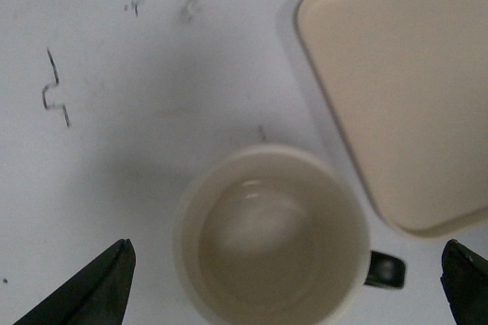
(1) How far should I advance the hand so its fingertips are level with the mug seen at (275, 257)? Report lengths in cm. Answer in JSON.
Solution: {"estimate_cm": 11.4}
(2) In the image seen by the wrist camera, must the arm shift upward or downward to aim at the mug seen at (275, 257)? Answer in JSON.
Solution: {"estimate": "down"}
